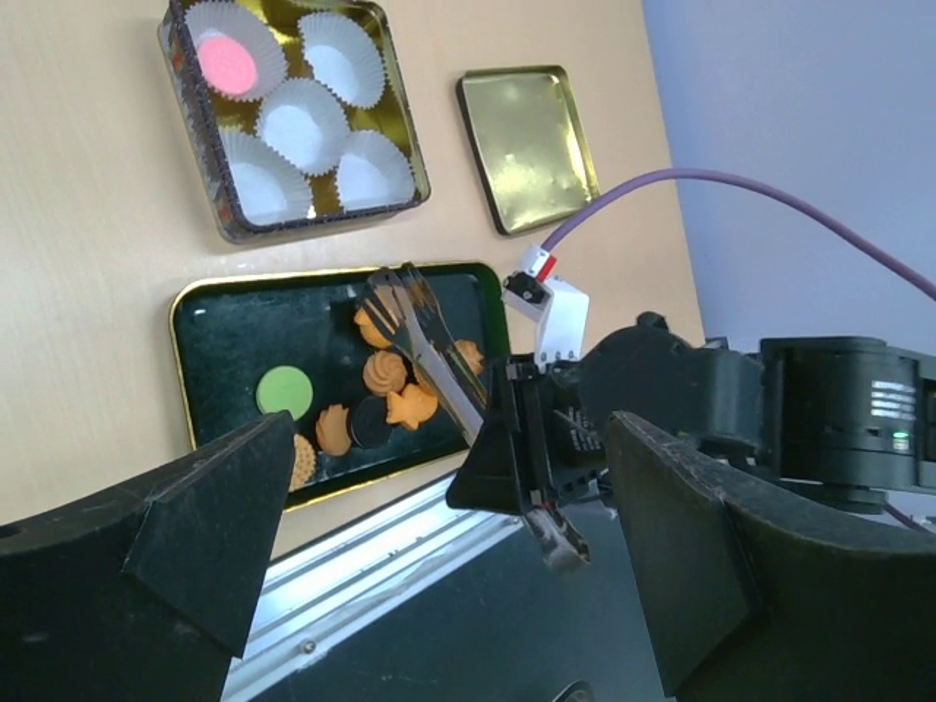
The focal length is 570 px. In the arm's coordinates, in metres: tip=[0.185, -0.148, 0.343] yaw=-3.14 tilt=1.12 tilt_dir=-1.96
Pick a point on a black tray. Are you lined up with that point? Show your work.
Black tray: pixel (239, 328)
Where the gripper would land if it went straight down: (183, 419)
Offset right in the image ≈ 0.038 m
Offset up in the image ≈ 0.069 m
Image right, in the arm's axes = (cos(yaw), sin(yaw)) = (cos(-3.14), sin(-3.14)) = (-1.000, -0.002)
Image up, in the arm's axes = (-sin(yaw), cos(yaw)) = (0.002, -1.000)
Move = offset right · image right + offset up · image up = 0.038 · (-1.000, -0.002) + 0.069 · (0.002, -1.000) = (-0.038, -0.069) m
Goal = tip + move = (0.185, -0.148) + (-0.038, -0.069) = (0.147, -0.217) m
Distance to move = √((-0.038)² + (-0.069)²) = 0.079 m
Lined up (within 0.02 m)? 0.079 ≥ 0.02, so no
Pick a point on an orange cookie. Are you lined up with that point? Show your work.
Orange cookie: pixel (332, 438)
Where the gripper would land if it went straight down: (183, 419)
Offset right in the image ≈ 0.111 m
Offset up in the image ≈ -0.016 m
Image right, in the arm's axes = (cos(yaw), sin(yaw)) = (cos(-3.14), sin(-3.14)) = (-1.000, -0.002)
Image up, in the arm's axes = (-sin(yaw), cos(yaw)) = (0.002, -1.000)
Move = offset right · image right + offset up · image up = 0.111 · (-1.000, -0.002) + (-0.016) · (0.002, -1.000) = (-0.111, 0.016) m
Goal = tip + move = (0.185, -0.148) + (-0.111, 0.016) = (0.074, -0.132) m
Distance to move = √((-0.111)² + 0.016²) = 0.112 m
Lined up (within 0.02 m)? 0.112 ≥ 0.02, so no
